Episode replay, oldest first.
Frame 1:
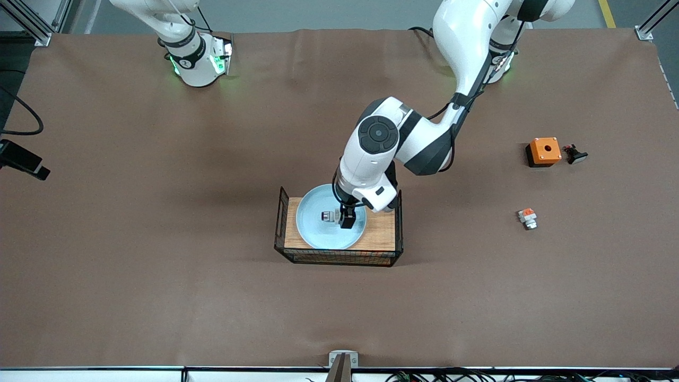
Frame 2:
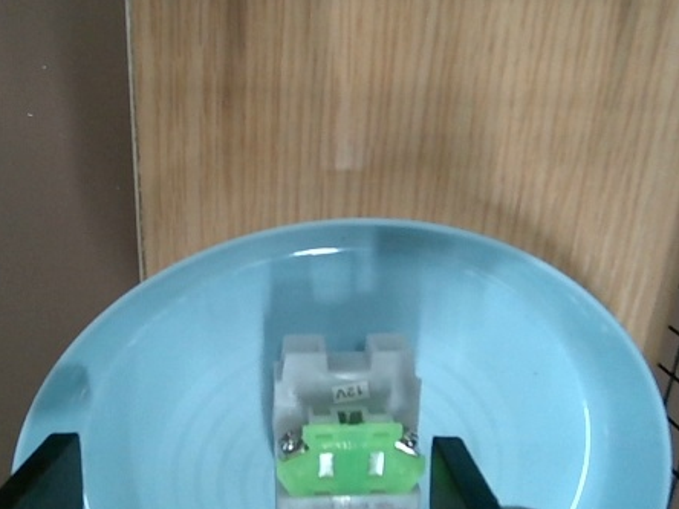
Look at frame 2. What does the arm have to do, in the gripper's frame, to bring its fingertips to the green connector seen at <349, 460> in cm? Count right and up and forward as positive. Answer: 2.4, 1.0, -1.7
